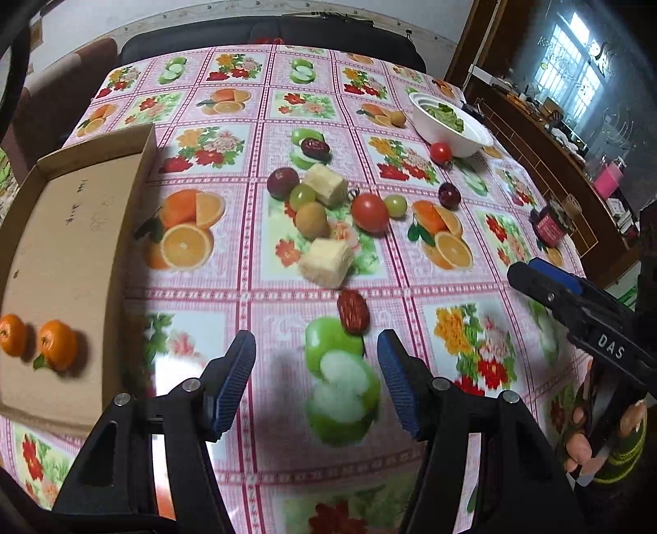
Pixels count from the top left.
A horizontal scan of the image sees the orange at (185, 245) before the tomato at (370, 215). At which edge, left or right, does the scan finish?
Right.
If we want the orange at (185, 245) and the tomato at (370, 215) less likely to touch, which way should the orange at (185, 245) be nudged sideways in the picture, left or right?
Left.
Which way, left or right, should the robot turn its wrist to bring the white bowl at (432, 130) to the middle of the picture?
Right.
